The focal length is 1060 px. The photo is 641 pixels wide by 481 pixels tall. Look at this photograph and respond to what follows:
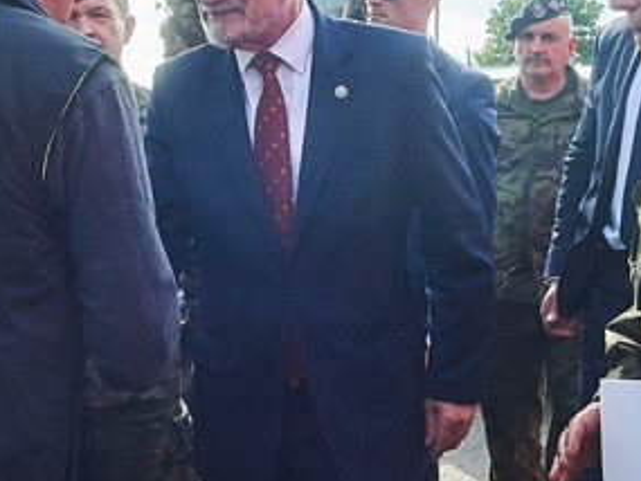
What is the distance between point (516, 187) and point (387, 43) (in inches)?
74.1

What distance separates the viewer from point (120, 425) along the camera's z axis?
2668 mm

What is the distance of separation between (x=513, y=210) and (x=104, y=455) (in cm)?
206

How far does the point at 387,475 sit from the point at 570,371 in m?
1.46

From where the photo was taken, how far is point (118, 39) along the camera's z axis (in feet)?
12.5

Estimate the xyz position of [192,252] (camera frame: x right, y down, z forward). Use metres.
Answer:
(-0.32, 0.03, 2.81)

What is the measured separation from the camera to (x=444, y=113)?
2.40m

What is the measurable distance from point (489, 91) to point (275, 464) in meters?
1.39

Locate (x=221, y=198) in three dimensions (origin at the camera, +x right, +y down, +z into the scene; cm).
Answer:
(-21, -10, 242)

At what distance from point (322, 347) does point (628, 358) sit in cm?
74

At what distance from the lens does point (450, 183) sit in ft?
7.78

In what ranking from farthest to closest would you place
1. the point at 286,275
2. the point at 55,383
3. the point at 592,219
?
the point at 592,219 → the point at 286,275 → the point at 55,383

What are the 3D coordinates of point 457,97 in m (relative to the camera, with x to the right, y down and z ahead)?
(0.41, -0.43, 3.13)

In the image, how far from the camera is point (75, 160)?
5.34ft

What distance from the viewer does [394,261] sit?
94.7 inches

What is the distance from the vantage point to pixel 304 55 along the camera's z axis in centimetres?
248

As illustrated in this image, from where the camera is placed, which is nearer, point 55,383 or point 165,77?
point 55,383

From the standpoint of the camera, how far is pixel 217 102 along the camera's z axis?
249 centimetres

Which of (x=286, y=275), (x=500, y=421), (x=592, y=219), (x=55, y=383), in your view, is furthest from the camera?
(x=500, y=421)

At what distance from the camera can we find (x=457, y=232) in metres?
2.37

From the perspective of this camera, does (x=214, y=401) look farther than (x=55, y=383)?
Yes

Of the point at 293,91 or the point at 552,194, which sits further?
the point at 552,194

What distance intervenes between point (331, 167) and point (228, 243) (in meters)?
0.29
